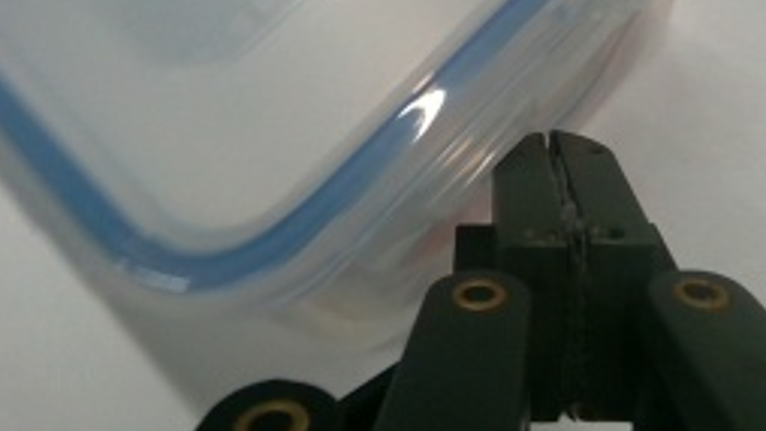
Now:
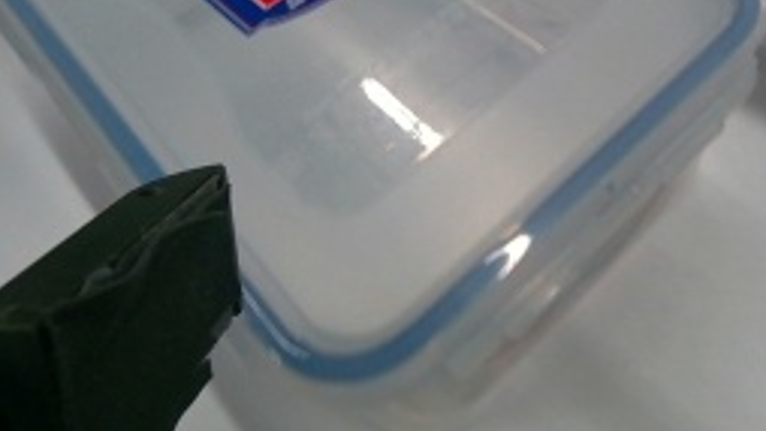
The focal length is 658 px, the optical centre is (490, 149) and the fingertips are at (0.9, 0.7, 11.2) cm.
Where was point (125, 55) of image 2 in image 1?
out of view
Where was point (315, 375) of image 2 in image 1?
[173, 282]
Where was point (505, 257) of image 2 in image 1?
[420, 110]
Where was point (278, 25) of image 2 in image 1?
out of view
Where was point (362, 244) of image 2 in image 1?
[231, 110]
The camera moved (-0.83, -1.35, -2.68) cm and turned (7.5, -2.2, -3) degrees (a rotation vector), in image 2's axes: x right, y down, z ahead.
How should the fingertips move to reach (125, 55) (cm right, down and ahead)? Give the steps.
Same point in image 1: out of view, so can't triangulate
Estimated depth ≈ 14.7 cm
Right of the camera = (x − centre x) × depth ÷ focal length = (125 − 490) × 14.7 ÷ 658 = -8.2 cm
Down from the camera = (y − centre y) × depth ÷ focal length = (55 − 149) × 14.7 ÷ 658 = -2.1 cm
Offset = (right, down, depth) − fingertips = (-8.2, -2.1, 14.7) − (0.9, 0.7, 11.2) = (-9.1, -2.8, 3.5) cm
Between the fingers? no
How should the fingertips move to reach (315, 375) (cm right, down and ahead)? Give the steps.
Same point in image 1: (173, 282)
Lens distortion: small
Corrected for the turn = (173, 282) rotated by (-7.5, 2.2, 3) degrees = (185, 355)
Shift in x = 185 − 315 = -130 px
Pixels from centre = 185 − 490 = -305 px
Depth = (focal length × move right − pixels from centre × move ahead) ÷ shift = (658 × (-0.83) − (-305) × (-2.68)) ÷ (-130) = (-546.14 − 817.4) ÷ (-130) = -1363.54 ÷ (-130) = 10.5 cm
Right of the camera = (x − centre x) × depth ÷ focal length = (315 − 490) × 10.5 ÷ 658 = -2.8 cm
Down from the camera = (y − centre y) × depth ÷ focal length = (375 − 149) × 10.5 ÷ 658 = 3.6 cm
Offset = (right, down, depth) − fingertips = (-2.8, 3.6, 10.5) − (0.9, 0.7, 11.2) = (-3.7, 2.9, -0.7) cm
Between the fingers? no
